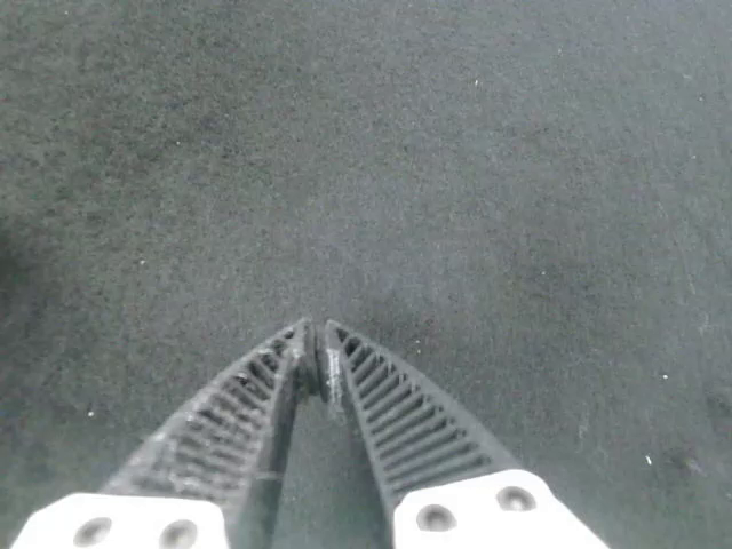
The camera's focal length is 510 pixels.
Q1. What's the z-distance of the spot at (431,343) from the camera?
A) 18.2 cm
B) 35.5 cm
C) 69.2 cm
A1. A

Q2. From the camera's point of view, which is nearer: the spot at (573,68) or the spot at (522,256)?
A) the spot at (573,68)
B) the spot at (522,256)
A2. B

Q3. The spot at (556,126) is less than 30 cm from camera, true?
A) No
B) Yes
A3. B

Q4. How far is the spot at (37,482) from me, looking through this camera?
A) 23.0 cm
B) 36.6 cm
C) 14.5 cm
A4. C

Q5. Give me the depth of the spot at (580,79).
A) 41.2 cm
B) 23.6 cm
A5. B

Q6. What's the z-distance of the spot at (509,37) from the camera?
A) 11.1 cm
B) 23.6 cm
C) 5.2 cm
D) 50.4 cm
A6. B

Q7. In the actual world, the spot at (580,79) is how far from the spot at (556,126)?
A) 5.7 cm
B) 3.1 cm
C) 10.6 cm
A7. B

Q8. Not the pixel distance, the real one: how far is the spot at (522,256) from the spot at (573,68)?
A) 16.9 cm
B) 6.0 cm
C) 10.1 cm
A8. C

